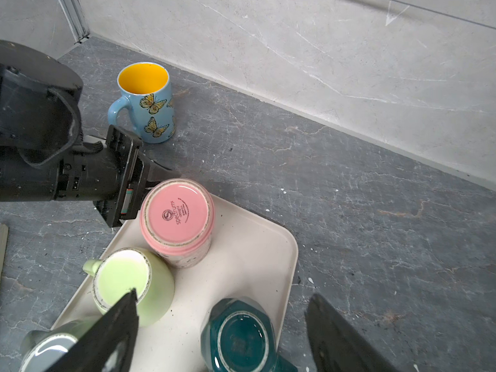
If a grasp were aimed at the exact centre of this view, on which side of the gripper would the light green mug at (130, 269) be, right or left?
left

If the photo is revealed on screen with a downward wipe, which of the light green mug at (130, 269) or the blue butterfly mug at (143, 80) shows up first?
the blue butterfly mug

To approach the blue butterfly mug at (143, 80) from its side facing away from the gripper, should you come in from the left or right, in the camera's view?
left

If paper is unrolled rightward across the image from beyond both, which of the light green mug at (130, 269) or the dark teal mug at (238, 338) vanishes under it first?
the light green mug

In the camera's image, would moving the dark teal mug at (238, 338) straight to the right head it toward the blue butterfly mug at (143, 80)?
no

